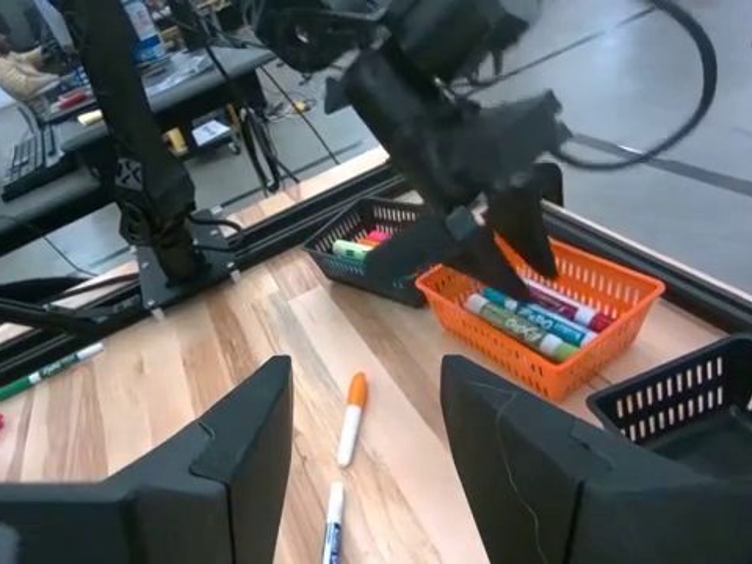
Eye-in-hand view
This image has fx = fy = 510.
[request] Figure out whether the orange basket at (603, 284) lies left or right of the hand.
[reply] right
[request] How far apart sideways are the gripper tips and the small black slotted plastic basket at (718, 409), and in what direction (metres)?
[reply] 0.246 m right
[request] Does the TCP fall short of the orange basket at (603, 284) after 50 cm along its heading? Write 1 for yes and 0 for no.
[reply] 0
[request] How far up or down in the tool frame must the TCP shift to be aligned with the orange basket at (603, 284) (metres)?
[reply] 0.085 m down
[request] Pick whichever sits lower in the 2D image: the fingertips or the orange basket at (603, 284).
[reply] the fingertips
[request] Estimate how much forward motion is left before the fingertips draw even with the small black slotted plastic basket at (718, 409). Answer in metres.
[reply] 0.178 m
